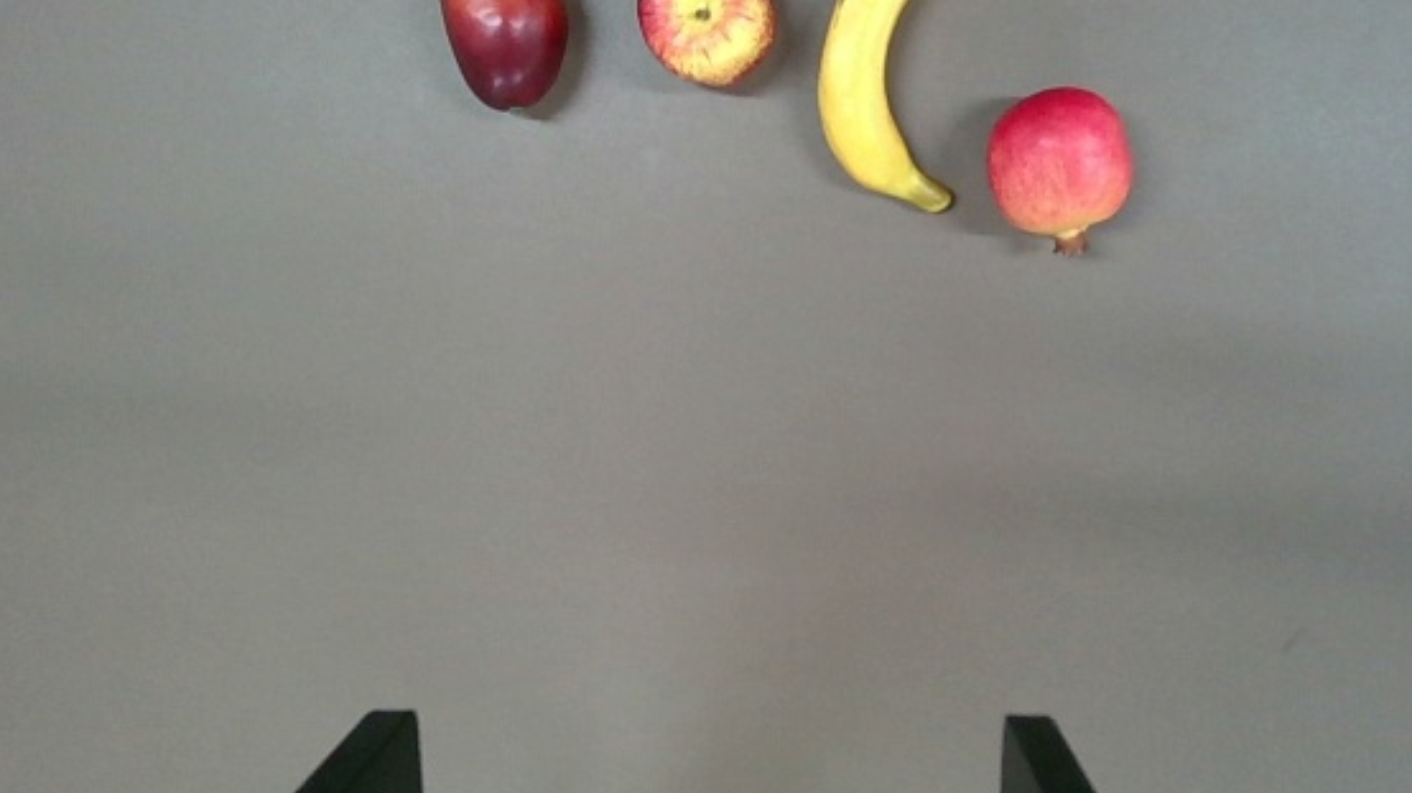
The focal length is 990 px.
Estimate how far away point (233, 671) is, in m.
0.70
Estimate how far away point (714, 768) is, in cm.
68.0
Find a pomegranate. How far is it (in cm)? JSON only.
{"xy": [1056, 151], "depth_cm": 50.2}
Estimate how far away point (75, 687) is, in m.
0.72
